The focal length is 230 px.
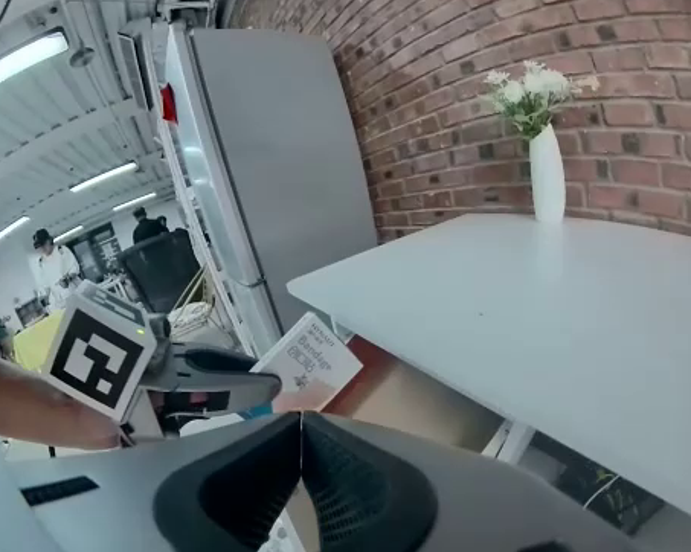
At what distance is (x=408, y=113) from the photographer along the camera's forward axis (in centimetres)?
68.9

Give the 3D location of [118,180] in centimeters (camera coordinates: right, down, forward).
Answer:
(-413.3, -197.5, 300.2)

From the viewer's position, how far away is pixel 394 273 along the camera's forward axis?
1.056ft

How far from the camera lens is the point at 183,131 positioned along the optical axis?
61.3cm

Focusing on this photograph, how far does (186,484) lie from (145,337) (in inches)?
4.63

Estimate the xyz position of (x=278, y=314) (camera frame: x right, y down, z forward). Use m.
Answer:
(-0.214, 0.123, 0.710)

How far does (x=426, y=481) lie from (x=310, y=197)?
0.763m

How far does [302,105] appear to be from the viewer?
67.2 centimetres

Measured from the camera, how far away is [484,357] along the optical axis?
14.1 centimetres

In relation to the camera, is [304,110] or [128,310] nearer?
[128,310]

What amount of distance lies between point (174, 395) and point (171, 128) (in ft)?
3.945

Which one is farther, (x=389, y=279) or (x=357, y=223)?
(x=357, y=223)

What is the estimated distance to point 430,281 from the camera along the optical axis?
27.4cm

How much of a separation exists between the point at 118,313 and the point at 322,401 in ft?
0.698

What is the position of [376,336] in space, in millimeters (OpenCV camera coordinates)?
(26, 50, 191)

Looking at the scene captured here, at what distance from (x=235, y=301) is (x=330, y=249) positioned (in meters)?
0.517

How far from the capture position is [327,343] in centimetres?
23.2

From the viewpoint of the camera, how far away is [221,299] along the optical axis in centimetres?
106.3

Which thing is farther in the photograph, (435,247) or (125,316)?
(435,247)

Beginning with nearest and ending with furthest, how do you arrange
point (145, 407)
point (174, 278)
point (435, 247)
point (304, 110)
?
point (145, 407) < point (435, 247) < point (304, 110) < point (174, 278)

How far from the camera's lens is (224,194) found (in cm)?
56.9

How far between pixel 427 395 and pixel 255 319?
0.610 m

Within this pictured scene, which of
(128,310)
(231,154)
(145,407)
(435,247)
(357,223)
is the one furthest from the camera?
(357,223)
